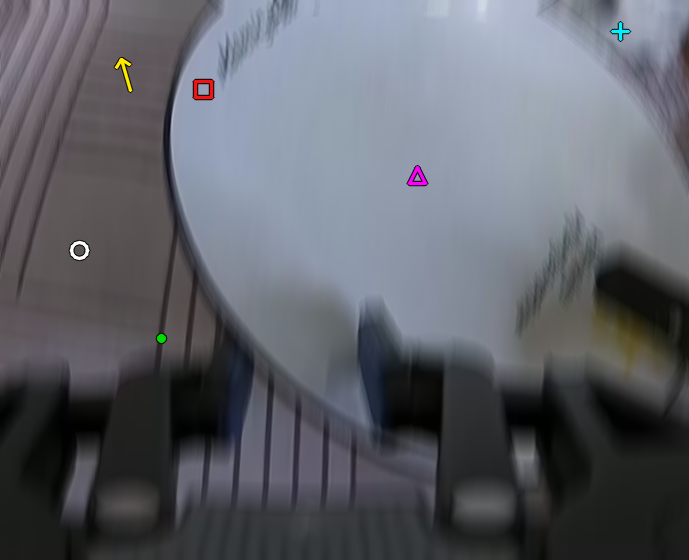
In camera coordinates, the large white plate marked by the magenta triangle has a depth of 20.8 cm.
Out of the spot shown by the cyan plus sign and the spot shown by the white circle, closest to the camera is the spot shown by the white circle.
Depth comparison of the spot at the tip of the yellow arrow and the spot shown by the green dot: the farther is the spot at the tip of the yellow arrow.
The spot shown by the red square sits 17.1 cm from the camera.
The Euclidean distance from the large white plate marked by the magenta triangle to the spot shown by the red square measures 7.9 cm.
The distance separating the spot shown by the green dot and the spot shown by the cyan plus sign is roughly 30.6 cm.
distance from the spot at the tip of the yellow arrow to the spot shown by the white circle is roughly 9.9 cm
